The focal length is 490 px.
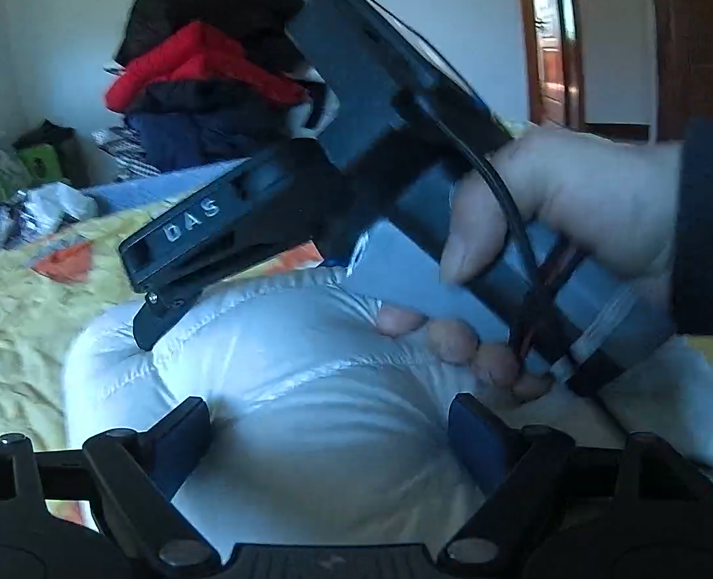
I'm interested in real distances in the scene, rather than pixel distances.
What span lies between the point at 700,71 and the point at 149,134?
2250mm

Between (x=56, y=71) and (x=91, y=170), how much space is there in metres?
0.595

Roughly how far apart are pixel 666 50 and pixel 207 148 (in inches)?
85.24

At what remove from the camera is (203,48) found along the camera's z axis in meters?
1.344

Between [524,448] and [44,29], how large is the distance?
111.42 inches

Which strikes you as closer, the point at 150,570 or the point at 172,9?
the point at 150,570

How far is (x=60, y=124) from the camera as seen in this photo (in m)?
2.157

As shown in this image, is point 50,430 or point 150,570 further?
point 50,430

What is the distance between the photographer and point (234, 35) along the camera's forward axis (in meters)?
1.438

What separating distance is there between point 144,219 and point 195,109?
935 millimetres

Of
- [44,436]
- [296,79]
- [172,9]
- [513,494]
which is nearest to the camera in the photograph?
[513,494]

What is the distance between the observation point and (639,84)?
2788mm

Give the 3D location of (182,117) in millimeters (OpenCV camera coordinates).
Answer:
(-535, -539, 1392)

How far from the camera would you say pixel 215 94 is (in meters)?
1.385

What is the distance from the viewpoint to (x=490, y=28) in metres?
1.824

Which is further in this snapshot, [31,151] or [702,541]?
[31,151]

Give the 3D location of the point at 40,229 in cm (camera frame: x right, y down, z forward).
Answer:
(-50.8, -9.7, 66.9)

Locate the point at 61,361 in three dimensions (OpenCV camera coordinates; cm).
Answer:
(-22.3, 5.5, 32.2)

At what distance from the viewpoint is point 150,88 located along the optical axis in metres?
1.404

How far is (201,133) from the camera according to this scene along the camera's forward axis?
1403 millimetres

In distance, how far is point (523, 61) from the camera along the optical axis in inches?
74.08

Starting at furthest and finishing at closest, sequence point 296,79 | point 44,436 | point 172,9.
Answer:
point 296,79
point 172,9
point 44,436

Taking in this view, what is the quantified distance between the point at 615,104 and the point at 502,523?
12.010ft
